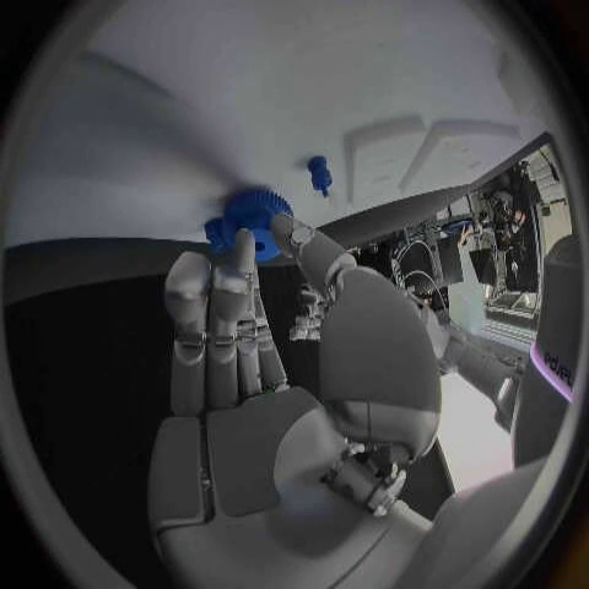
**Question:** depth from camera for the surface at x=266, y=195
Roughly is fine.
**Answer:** 112 mm

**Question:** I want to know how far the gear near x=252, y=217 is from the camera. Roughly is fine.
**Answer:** 113 mm

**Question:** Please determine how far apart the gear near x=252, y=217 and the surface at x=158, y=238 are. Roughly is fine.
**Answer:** 89 mm

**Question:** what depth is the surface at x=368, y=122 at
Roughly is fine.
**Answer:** 66 mm

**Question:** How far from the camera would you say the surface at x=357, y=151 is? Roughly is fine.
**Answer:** 92 mm

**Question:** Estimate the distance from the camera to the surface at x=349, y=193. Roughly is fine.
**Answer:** 161 mm

